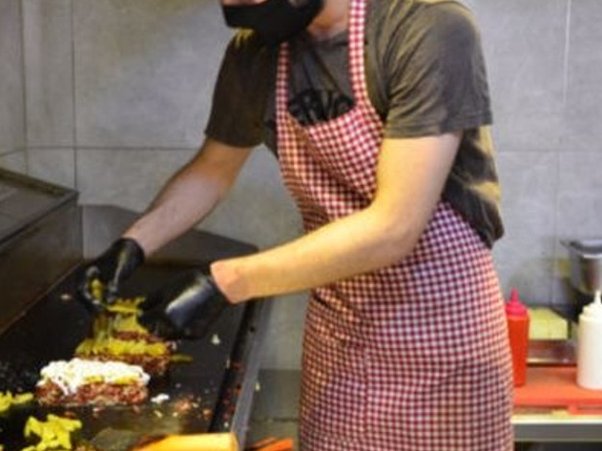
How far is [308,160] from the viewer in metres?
1.75

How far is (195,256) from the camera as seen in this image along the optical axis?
2827mm

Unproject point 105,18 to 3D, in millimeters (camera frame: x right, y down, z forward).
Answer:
(-583, -619, 2891)

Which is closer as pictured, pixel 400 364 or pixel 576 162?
pixel 400 364

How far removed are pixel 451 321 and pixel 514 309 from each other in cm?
76

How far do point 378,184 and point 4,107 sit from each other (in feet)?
5.30

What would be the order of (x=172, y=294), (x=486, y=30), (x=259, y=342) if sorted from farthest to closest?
(x=486, y=30) → (x=259, y=342) → (x=172, y=294)

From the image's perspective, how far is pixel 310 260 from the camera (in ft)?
4.98

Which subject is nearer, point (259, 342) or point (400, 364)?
point (400, 364)

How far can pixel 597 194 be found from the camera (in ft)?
9.87

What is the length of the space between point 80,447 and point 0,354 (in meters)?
0.55

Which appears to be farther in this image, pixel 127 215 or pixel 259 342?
pixel 127 215

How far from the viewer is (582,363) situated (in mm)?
2445

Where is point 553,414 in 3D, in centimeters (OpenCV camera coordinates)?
(58, 43, 236)

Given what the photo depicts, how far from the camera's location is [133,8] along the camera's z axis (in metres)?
2.88

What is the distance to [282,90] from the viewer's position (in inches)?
68.5

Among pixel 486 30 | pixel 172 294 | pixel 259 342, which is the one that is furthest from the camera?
pixel 486 30

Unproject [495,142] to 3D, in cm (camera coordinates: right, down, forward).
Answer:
(57, -25, 298)

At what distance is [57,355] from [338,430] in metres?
0.59

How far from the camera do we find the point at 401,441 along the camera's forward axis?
1.77 metres

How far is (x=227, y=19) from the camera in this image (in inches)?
62.6

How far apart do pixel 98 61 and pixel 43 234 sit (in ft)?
2.31

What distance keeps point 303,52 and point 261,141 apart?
26 cm
